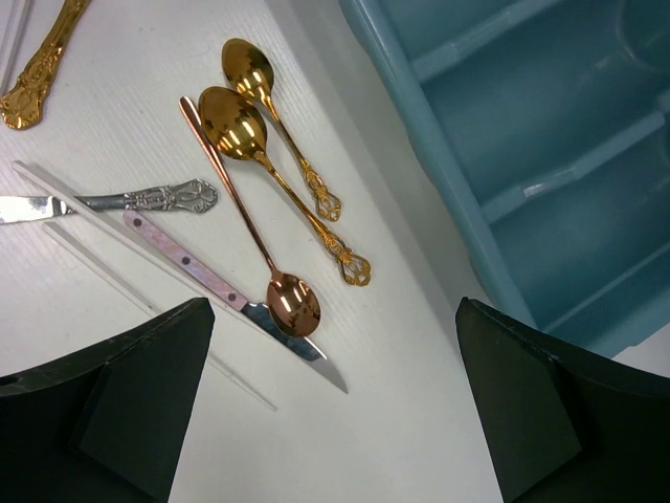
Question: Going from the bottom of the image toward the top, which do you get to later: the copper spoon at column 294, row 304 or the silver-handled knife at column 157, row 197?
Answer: the silver-handled knife

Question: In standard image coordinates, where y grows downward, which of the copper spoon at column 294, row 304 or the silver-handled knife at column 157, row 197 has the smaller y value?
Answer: the silver-handled knife

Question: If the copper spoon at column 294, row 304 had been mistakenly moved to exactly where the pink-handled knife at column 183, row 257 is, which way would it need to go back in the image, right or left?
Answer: right

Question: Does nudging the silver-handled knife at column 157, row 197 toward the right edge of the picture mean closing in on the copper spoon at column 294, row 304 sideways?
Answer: yes

